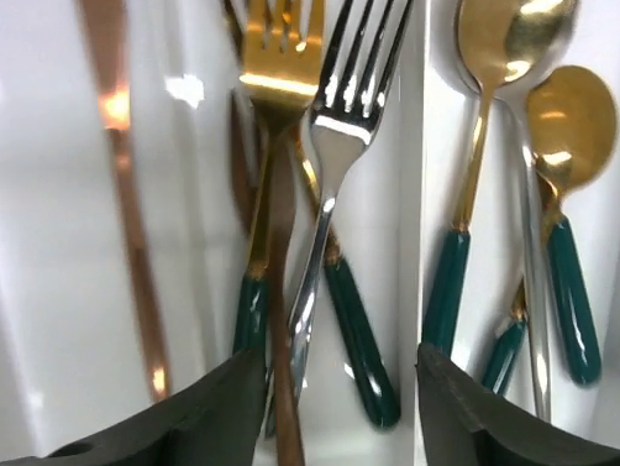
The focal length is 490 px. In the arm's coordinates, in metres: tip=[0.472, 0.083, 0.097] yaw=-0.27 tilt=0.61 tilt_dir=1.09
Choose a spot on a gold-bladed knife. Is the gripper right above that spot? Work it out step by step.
Gold-bladed knife: pixel (111, 16)
Where the gripper would land: (325, 303)
Gap right in the image ≈ -0.067 m
Gap up in the image ≈ 0.104 m
Image right, in the arm's axes = (cos(yaw), sin(yaw)) = (cos(-0.27), sin(-0.27)) = (0.964, -0.267)
Image up, in the arm's axes = (-sin(yaw), cos(yaw)) = (0.267, 0.964)
Move = gap right × image right + gap up × image up = -0.067 × (0.964, -0.267) + 0.104 × (0.267, 0.964) = (-0.037, 0.118) m
Goal = tip + move = (0.472, 0.083) + (-0.037, 0.118) = (0.435, 0.201) m
Length of the move = √((-0.037)² + 0.118²) = 0.124 m
Lined up (within 0.02 m)? 0.124 ≥ 0.02, so no
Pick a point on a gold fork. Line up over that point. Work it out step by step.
Gold fork: pixel (282, 68)
Where the gripper would land: (325, 303)
Gap right in the image ≈ -0.012 m
Gap up in the image ≈ 0.086 m
Image right, in the arm's axes = (cos(yaw), sin(yaw)) = (cos(-0.27), sin(-0.27)) = (0.964, -0.267)
Image up, in the arm's axes = (-sin(yaw), cos(yaw)) = (0.267, 0.964)
Move = gap right × image right + gap up × image up = -0.012 × (0.964, -0.267) + 0.086 × (0.267, 0.964) = (0.011, 0.086) m
Goal = tip + move = (0.472, 0.083) + (0.011, 0.086) = (0.483, 0.169) m
Length of the move = √(0.011² + 0.086²) = 0.087 m
Already lined up (within 0.02 m)? 0.087 ≥ 0.02, so no
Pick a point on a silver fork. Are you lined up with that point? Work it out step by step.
Silver fork: pixel (347, 108)
Where the gripper would land: (325, 303)
Gap right in the image ≈ 0.010 m
Gap up in the image ≈ 0.075 m
Image right, in the arm's axes = (cos(yaw), sin(yaw)) = (cos(-0.27), sin(-0.27)) = (0.964, -0.267)
Image up, in the arm's axes = (-sin(yaw), cos(yaw)) = (0.267, 0.964)
Move = gap right × image right + gap up × image up = 0.010 × (0.964, -0.267) + 0.075 × (0.267, 0.964) = (0.030, 0.070) m
Goal = tip + move = (0.472, 0.083) + (0.030, 0.070) = (0.502, 0.153) m
Length of the move = √(0.030² + 0.070²) = 0.076 m
Lined up (within 0.02 m)? 0.076 ≥ 0.02, so no
